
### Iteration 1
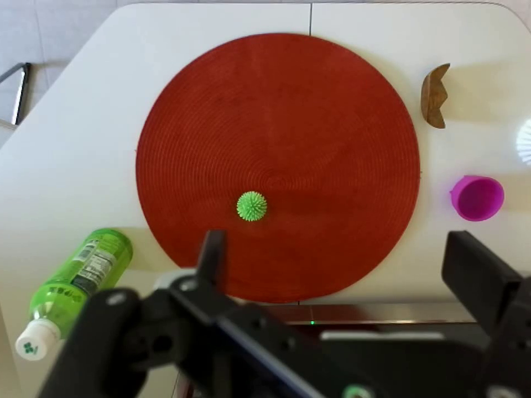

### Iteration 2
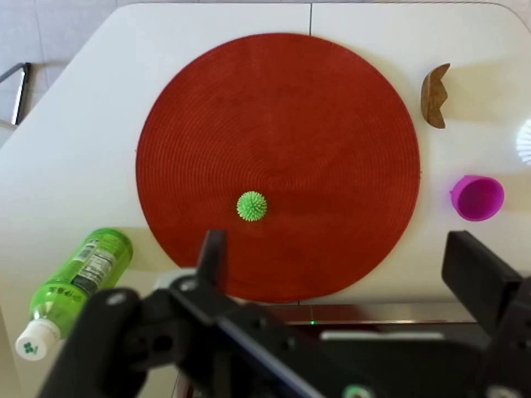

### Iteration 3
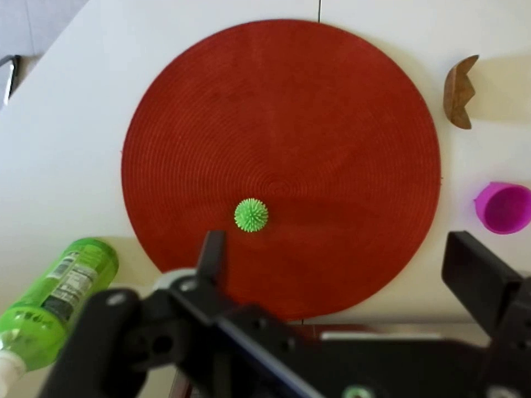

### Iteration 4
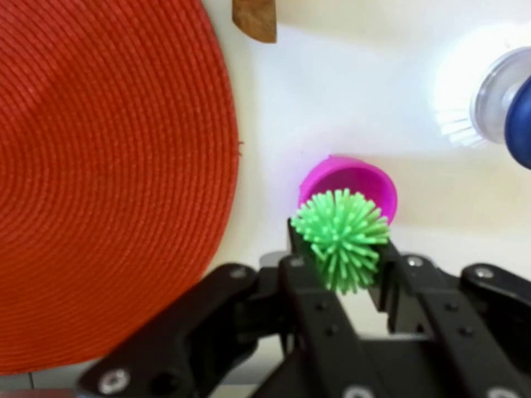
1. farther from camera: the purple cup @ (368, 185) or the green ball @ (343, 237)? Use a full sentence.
As for the purple cup @ (368, 185) and the green ball @ (343, 237), the farther away is the purple cup.
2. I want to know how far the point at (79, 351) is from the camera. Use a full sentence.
The picture puts the point at (79, 351) at a depth of 311 millimetres.
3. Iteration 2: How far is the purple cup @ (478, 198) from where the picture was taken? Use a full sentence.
From the lens, the purple cup @ (478, 198) is about 528 millimetres away.
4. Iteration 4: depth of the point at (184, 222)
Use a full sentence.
The camera sees the point at (184, 222) at a depth of 274 millimetres.
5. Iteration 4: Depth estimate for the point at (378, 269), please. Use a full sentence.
The point at (378, 269) lies at roughly 133 millimetres from the camera.
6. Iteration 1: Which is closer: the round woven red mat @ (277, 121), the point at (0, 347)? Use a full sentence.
For the round woven red mat @ (277, 121) versus the point at (0, 347), closer to the camera is the round woven red mat @ (277, 121).
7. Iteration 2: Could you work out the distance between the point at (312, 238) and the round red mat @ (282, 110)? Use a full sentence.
A straight line from the point at (312, 238) to the round red mat @ (282, 110) would be 181 millimetres long.
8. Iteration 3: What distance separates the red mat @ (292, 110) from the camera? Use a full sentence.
Relative to the camera, the red mat @ (292, 110) sits at a depth of 451 millimetres.
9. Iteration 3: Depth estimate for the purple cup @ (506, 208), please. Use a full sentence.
The distance between the lens and the purple cup @ (506, 208) is 468 millimetres.
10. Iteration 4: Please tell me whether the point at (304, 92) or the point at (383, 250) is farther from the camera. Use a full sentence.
Of the point at (304, 92) and the point at (383, 250), the more remote from the camera is the point at (304, 92).
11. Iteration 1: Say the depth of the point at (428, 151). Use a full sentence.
The camera sees the point at (428, 151) at a depth of 528 millimetres.
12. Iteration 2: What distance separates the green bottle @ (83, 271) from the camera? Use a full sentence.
Looking through the camera, the green bottle @ (83, 271) is about 462 millimetres away.
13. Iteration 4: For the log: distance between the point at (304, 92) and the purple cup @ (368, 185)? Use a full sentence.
The purple cup @ (368, 185) lies at a distance from the point at (304, 92) of about 69 millimetres.
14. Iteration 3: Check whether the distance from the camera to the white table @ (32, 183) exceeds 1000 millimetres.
no
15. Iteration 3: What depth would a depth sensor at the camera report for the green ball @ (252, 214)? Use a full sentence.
The green ball @ (252, 214) has a depth from the camera of 454 millimetres.
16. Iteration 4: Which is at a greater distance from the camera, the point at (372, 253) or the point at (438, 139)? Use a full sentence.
Of the point at (372, 253) and the point at (438, 139), the one with the larger depth is the point at (438, 139).
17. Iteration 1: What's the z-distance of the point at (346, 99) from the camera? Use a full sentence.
The camera is separated from the point at (346, 99) by 504 millimetres.
